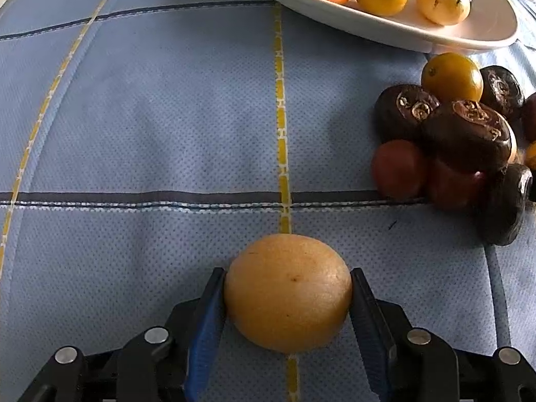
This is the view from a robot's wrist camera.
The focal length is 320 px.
the round tan fruit at (288,287) aperture needed - 42 millimetres.
straight-line distance the white dish at (492,25) to the round tan fruit at (288,287) - 270 millimetres.
